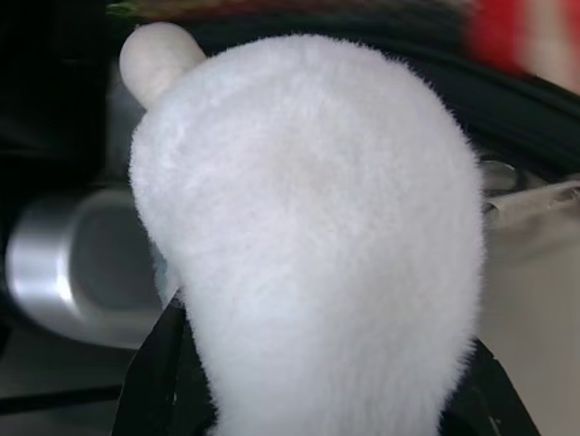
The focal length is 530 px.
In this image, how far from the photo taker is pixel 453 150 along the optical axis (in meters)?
0.066

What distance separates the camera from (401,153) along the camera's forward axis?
62mm

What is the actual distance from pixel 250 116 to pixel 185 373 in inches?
1.28

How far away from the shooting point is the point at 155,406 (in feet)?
0.203

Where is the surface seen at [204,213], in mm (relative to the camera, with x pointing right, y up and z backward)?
(-10, 0, -63)

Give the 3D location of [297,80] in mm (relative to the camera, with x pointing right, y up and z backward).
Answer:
(1, 17, -64)

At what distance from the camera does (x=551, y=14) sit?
0.160 m

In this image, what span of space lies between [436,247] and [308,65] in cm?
2.6

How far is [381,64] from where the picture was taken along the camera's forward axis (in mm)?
68

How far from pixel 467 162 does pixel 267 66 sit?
27 millimetres

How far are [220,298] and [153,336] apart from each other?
0.63 inches

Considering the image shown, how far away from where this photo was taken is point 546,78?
0.514ft

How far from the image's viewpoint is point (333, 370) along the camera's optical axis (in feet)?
0.190

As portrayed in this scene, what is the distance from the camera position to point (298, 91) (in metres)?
0.063
